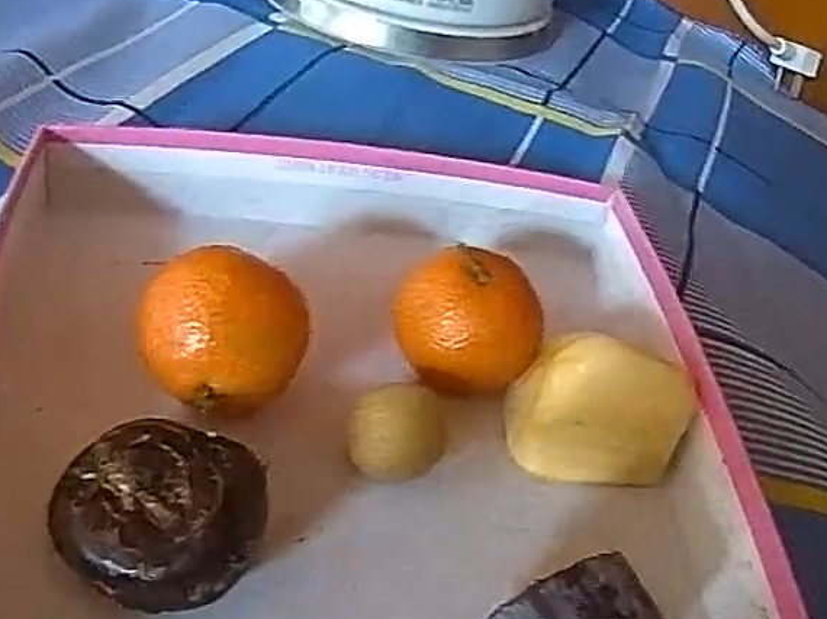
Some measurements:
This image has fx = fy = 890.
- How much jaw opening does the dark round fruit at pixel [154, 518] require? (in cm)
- Roughly 4.3cm
